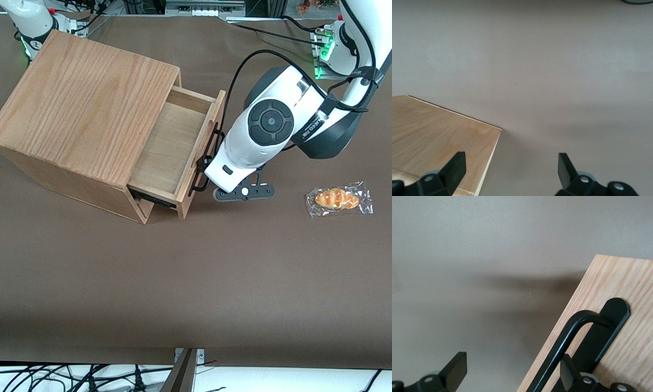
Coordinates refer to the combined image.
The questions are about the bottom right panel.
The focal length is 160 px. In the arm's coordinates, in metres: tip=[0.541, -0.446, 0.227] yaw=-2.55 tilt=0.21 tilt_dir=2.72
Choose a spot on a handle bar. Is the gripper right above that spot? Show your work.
Handle bar: at (563, 347)
Spot straight below the gripper: (507, 286)
Offset right in the image ≈ 0.041 m
Offset up in the image ≈ 0.020 m (as if seen from straight overhead; perspective puts the point's pixel below the landing spot)
Image right, in the arm's axes = (cos(yaw), sin(yaw)) = (cos(-2.55), sin(-2.55)) = (-0.830, -0.558)
Image up, in the arm's axes = (-sin(yaw), cos(yaw)) = (0.558, -0.830)
Move = offset right × image right + offset up × image up = 0.041 × (-0.830, -0.558) + 0.020 × (0.558, -0.830) = (-0.023, -0.039) m
New position = tip + move = (0.541, -0.446) + (-0.023, -0.039) = (0.518, -0.485) m
Length of the move = √((-0.023)² + (-0.039)²) = 0.045 m
Lined up (within 0.02 m)? 0.045 ≥ 0.02, so no
